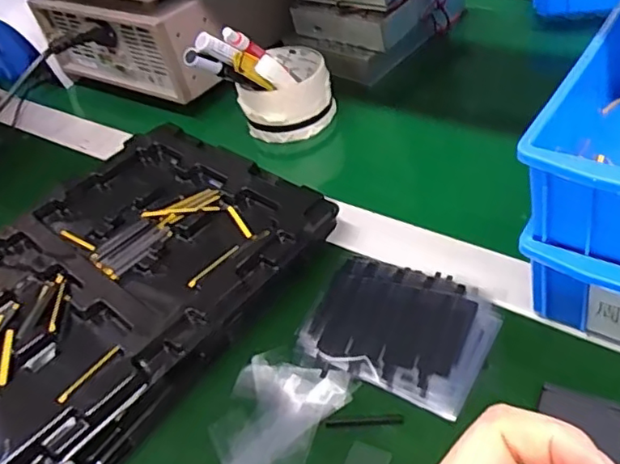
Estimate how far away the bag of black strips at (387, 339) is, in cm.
36.5
